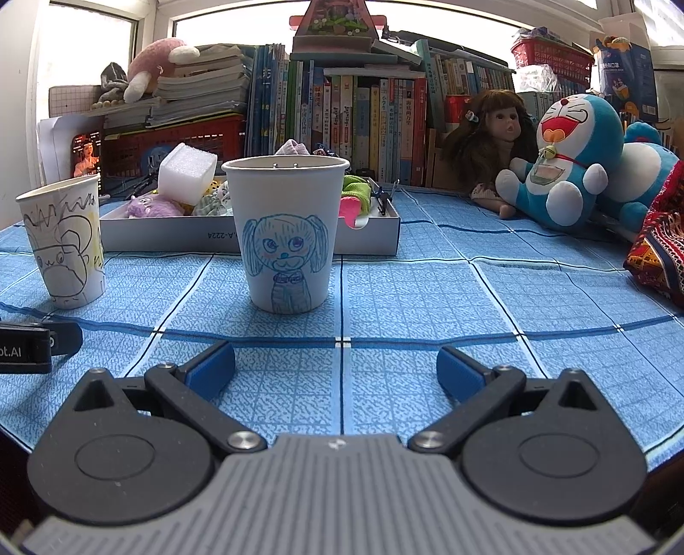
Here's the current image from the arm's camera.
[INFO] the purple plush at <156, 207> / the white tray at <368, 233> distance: 229 mm
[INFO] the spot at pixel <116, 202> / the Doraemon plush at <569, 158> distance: 751 mm
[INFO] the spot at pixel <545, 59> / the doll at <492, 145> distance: 359 mm
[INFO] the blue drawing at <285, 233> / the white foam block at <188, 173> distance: 226 mm
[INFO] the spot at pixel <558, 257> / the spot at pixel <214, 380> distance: 349 mm
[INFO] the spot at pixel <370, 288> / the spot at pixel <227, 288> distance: 104 mm
